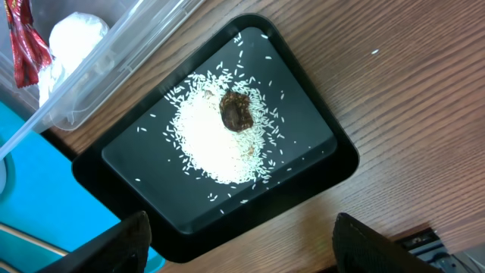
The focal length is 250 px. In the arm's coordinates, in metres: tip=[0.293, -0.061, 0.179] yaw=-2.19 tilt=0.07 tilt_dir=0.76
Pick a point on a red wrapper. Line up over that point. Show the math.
Red wrapper: at (32, 58)
Going straight down, the gripper lands at: (252, 99)
Offset right in the picture ≈ -0.213 m
Offset up in the picture ≈ 0.044 m
Picture right, in the arm's axes = (cos(yaw), sin(yaw)) = (cos(-2.19), sin(-2.19)) = (-0.580, -0.814)
Picture up, in the arm's axes = (-sin(yaw), cos(yaw)) = (0.814, -0.580)
Move = offset right * picture right + offset up * picture up = -0.213 * (-0.580, -0.814) + 0.044 * (0.814, -0.580) = (0.159, 0.148) m
Goal = tip + move = (0.293, -0.061) + (0.159, 0.148) = (0.452, 0.087) m
Length of the move = sqrt(0.159^2 + 0.148^2) = 0.217 m
Already lined up (within 0.02 m)? 0.217 >= 0.02, so no
